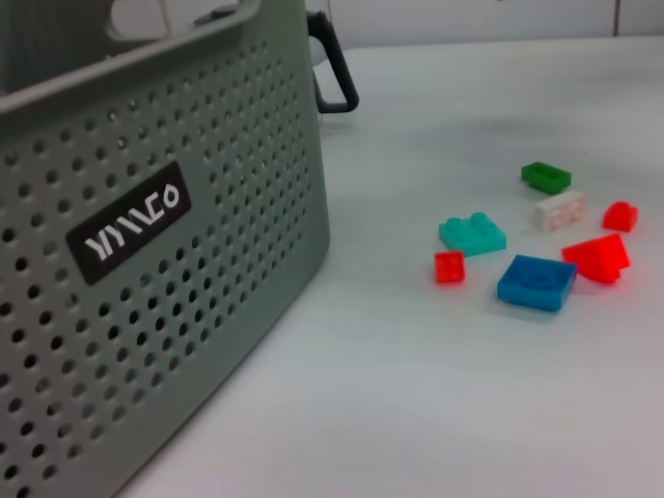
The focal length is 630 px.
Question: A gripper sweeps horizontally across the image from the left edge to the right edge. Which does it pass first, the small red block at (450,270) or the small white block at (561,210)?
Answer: the small red block

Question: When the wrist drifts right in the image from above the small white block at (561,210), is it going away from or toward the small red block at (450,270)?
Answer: away from

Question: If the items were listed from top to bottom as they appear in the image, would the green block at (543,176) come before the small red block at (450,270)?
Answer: yes

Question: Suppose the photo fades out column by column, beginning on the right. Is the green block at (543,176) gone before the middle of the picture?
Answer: yes

